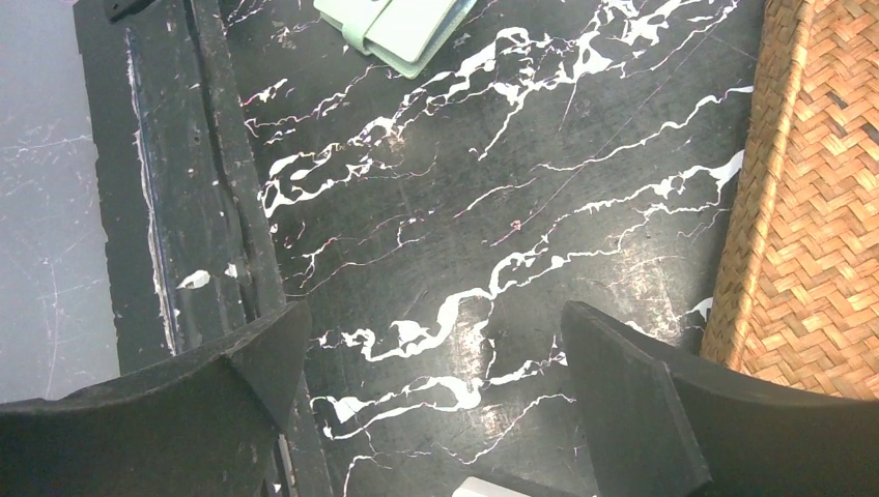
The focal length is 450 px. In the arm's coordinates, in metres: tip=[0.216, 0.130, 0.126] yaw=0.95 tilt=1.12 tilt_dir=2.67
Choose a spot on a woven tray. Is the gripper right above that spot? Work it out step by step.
Woven tray: at (792, 331)
Spot straight below the gripper: (496, 328)
Offset right in the picture ≈ 0.143 m
Offset up in the picture ≈ -0.006 m
Picture right, in the arm's axes = (cos(yaw), sin(yaw)) = (cos(0.95), sin(0.95)) = (0.582, 0.813)
Picture up, in the arm's axes = (-sin(yaw), cos(yaw)) = (-0.813, 0.582)
Move = offset right · picture right + offset up · picture up = 0.143 · (0.582, 0.813) + (-0.006) · (-0.813, 0.582) = (0.088, 0.113) m
Target = tip + move = (0.216, 0.130) + (0.088, 0.113) = (0.304, 0.243) m
Length of the move = √(0.088² + 0.113²) = 0.143 m
Lined up (within 0.02 m)? 0.143 ≥ 0.02, so no
